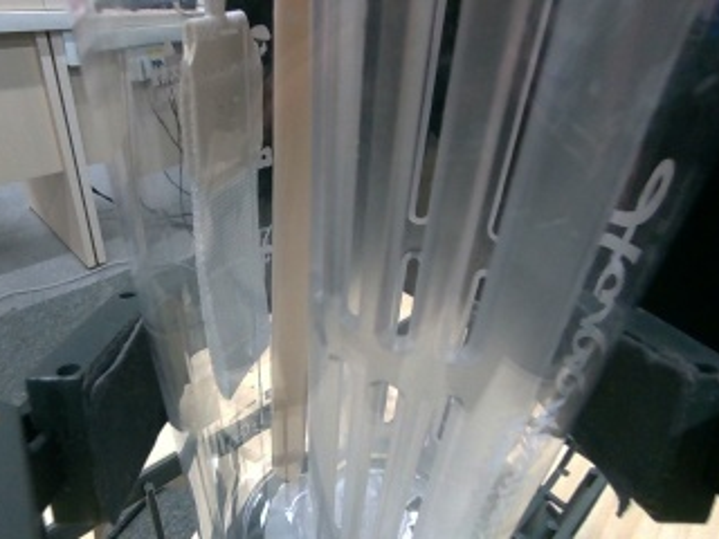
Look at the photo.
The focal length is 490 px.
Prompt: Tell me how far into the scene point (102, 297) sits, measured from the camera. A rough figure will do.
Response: 53 inches

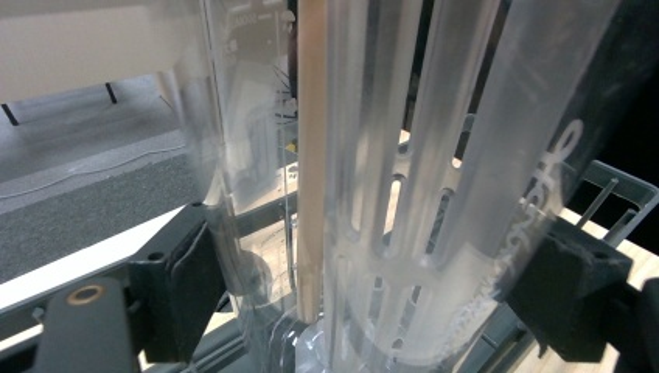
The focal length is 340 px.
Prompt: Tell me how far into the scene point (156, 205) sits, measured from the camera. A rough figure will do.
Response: 47 inches

